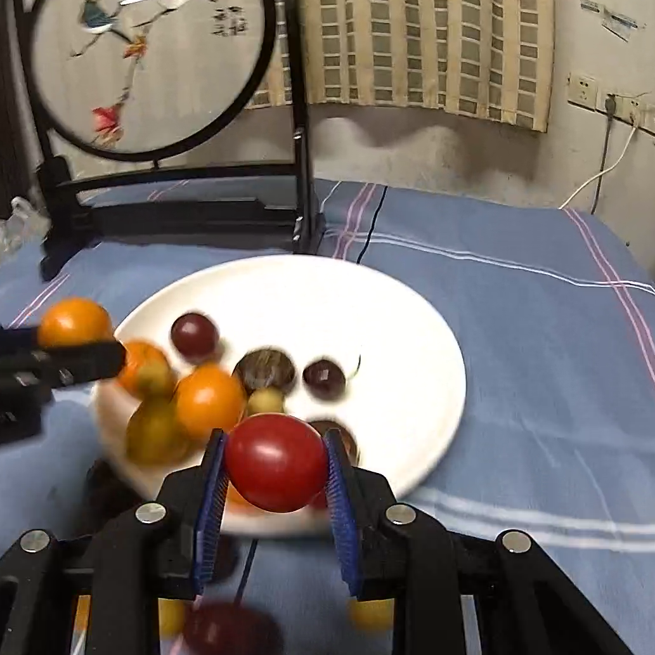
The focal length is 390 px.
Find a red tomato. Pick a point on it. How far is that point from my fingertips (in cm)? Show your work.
Where the fingertips would meet: at (279, 448), depth ≈ 12.9 cm
Red tomato: at (276, 462), depth ≈ 10.0 cm
Forward = object depth − fingertip depth = 10.0 − 12.9 = -2.9 cm
Right of the fingertips ≈ -0.1 cm
Down from the fingertips ≈ -0.5 cm
Straight-line distance = √(forward² + right² + down²) = √((-2.9)² + (-0.1)² + (-0.5)²) = 2.9 cm
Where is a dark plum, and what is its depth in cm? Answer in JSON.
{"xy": [231, 633], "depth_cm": 13.0}
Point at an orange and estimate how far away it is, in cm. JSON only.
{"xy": [75, 323], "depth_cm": 15.6}
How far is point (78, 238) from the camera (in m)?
0.491
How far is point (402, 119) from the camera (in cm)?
85.6
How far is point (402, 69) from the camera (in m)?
0.715
